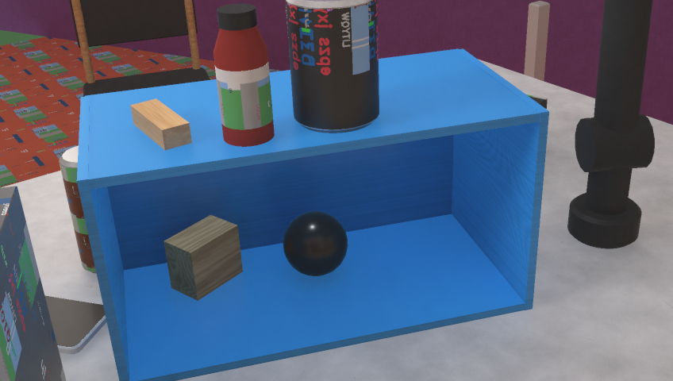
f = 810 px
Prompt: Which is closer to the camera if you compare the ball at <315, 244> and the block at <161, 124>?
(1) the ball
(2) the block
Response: (2) the block

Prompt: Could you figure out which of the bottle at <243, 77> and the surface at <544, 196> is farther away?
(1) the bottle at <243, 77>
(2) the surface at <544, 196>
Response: (2) the surface at <544, 196>

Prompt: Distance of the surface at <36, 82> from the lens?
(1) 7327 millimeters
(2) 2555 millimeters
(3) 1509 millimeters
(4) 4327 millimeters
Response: (4) 4327 millimeters

